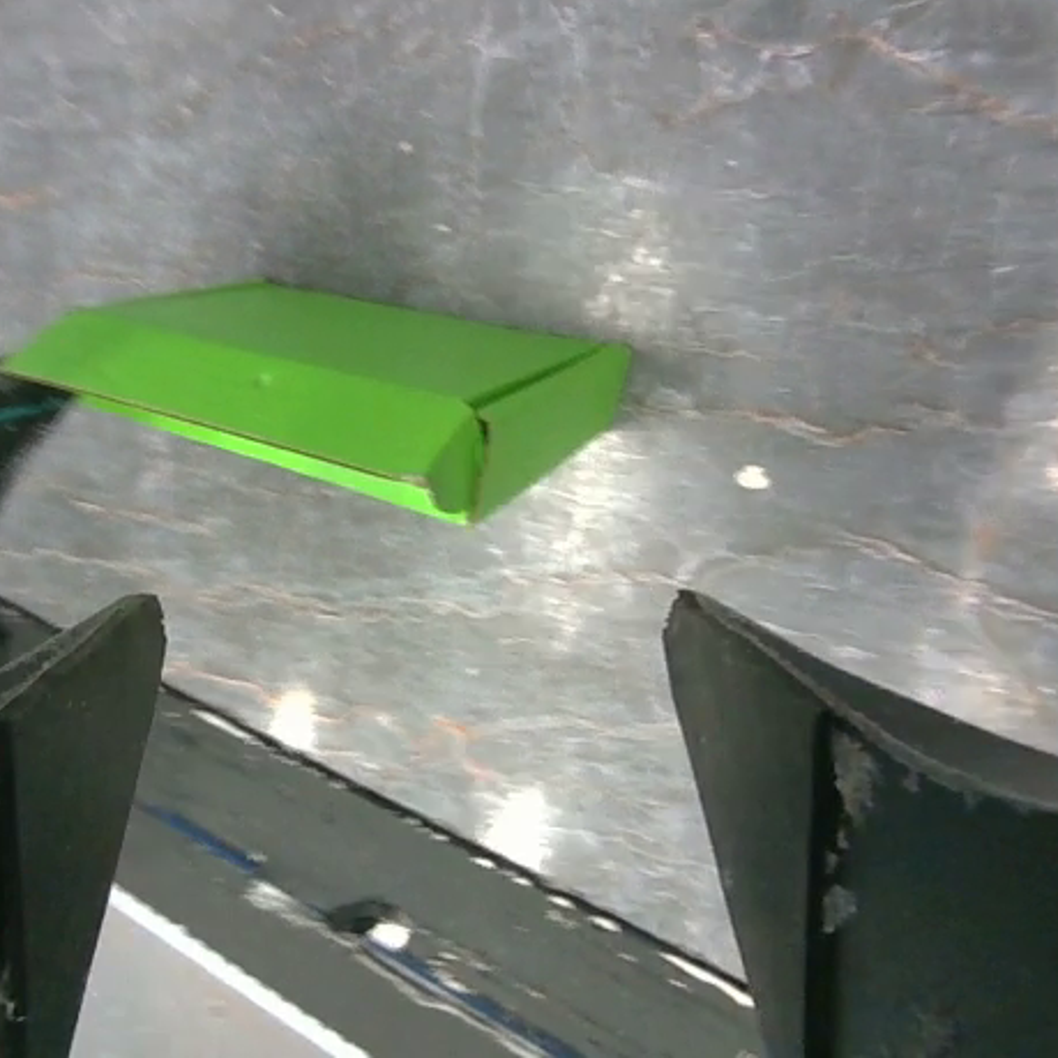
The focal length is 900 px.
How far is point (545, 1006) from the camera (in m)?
0.306
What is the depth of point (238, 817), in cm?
36.6
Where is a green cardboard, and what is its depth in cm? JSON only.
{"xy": [436, 413], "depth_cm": 17.8}
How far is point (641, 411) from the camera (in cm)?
24.4
